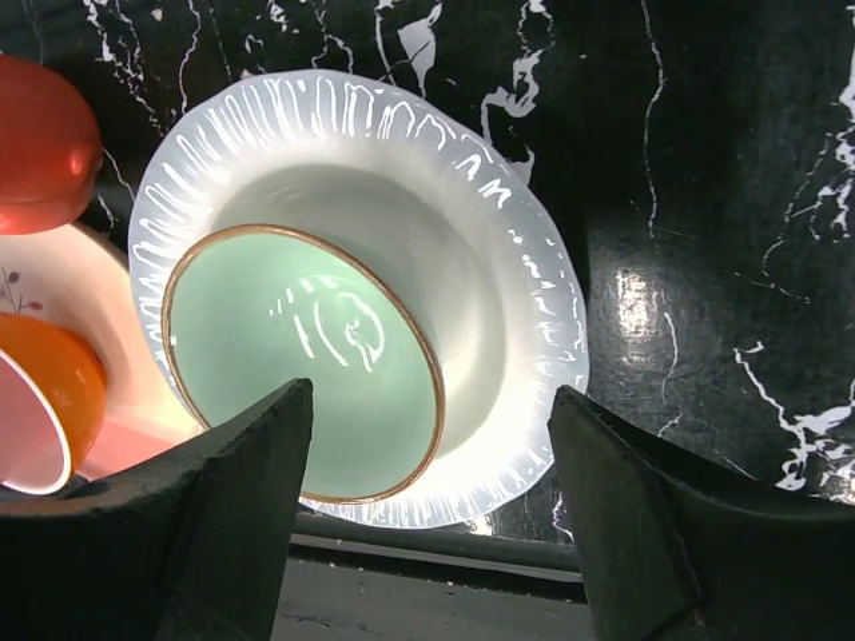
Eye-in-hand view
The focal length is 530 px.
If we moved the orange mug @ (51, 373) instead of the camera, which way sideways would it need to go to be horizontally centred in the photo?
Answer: right
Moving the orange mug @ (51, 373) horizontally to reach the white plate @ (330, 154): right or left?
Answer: right
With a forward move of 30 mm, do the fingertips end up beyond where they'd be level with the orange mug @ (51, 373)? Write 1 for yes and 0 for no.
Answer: 0
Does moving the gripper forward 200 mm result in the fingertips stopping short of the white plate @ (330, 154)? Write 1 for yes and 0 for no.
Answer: 0
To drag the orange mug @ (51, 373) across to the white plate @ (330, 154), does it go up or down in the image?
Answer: up
